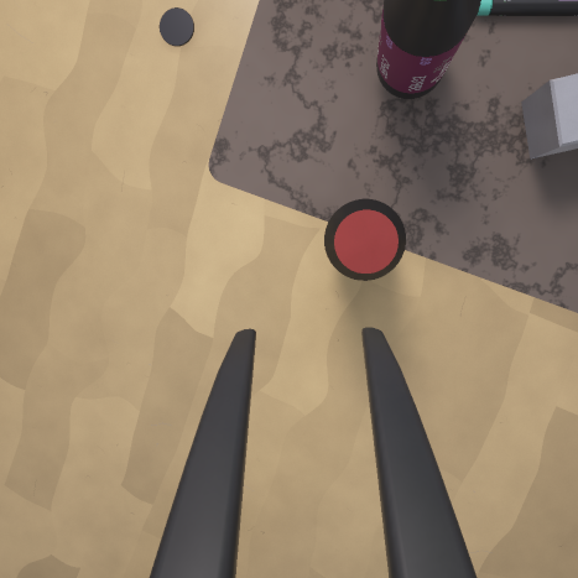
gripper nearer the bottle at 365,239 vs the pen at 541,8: the bottle
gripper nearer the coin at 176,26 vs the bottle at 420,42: the bottle
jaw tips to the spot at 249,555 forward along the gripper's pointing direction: 1.9 inches
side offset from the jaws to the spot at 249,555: 1.8 inches to the left
